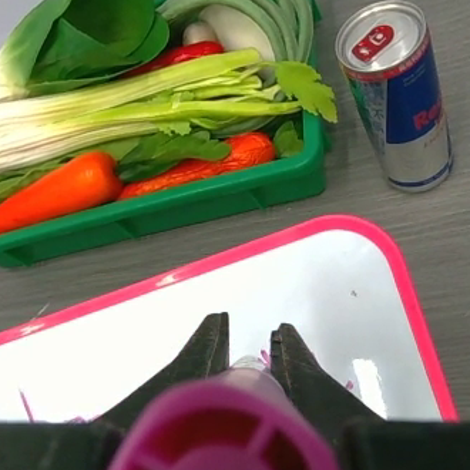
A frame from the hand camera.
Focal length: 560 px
Is the breadth of the can at column 386, row 53 smaller than 9.1 centimetres? Answer: yes
Distance of the can at column 386, row 53 from the lens, in cm? Use a full sentence. Answer: Judging by eye, the can at column 386, row 53 is 31 centimetres from the camera.
